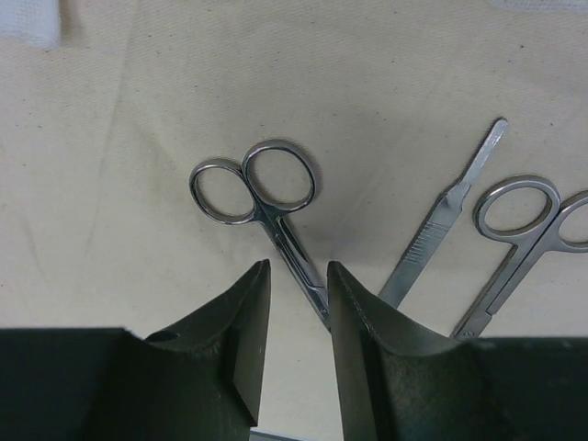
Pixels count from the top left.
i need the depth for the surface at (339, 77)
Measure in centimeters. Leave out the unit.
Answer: 10.2
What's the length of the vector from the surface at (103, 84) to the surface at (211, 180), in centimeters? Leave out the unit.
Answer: 4.5
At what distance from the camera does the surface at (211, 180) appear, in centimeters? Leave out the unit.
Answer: 13.2
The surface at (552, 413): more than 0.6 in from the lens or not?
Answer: yes
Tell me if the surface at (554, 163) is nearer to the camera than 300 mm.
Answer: yes
